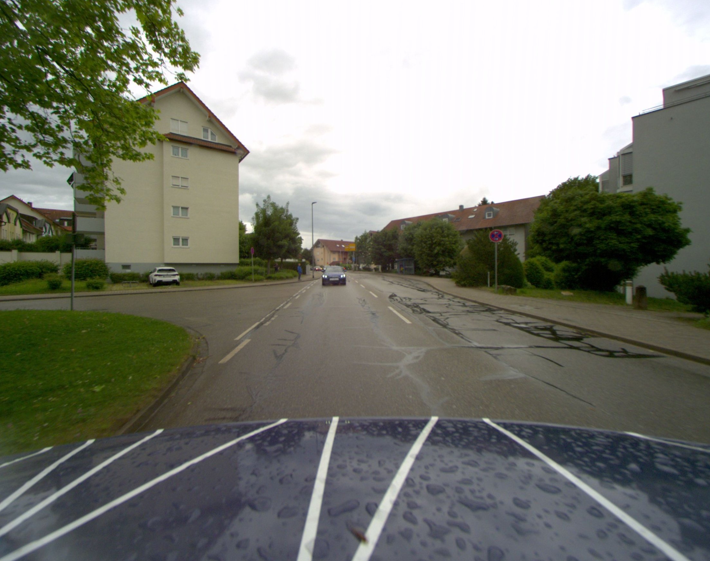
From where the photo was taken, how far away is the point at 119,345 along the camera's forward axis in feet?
17.4

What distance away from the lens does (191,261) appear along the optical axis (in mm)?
26665

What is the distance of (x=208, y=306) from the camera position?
12.1 m

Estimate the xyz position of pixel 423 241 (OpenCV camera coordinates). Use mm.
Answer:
(8177, -4718, 35958)

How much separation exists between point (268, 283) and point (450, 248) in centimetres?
2152

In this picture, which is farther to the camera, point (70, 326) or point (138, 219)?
point (138, 219)

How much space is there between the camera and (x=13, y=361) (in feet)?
12.8

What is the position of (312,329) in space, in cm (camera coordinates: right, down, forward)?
(-114, 126, 760)

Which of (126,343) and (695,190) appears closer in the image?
(126,343)

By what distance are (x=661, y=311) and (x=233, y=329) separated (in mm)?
13377

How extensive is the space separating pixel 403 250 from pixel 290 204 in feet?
57.4

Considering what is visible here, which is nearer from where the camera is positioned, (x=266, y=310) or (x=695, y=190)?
(x=266, y=310)

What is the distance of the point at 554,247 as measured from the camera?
46.7 ft

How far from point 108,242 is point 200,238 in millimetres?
7020

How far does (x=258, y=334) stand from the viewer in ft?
23.2

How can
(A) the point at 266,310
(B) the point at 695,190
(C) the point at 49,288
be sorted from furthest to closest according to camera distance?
(B) the point at 695,190
(C) the point at 49,288
(A) the point at 266,310

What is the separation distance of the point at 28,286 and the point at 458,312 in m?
24.3

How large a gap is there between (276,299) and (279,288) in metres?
6.47

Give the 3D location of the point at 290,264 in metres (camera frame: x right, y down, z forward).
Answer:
(-10.78, -2.65, 47.46)

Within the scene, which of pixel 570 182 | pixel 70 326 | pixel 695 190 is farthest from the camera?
pixel 570 182

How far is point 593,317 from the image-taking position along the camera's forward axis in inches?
335

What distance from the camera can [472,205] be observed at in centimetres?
5827

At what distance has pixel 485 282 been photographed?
62.2ft
